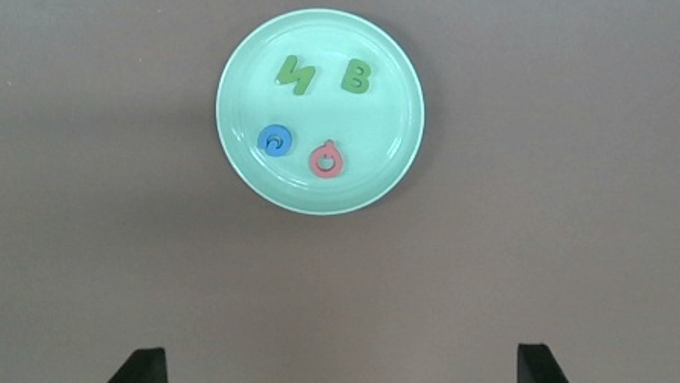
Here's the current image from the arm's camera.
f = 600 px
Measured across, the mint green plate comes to 197 mm.
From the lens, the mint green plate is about 583 mm away.
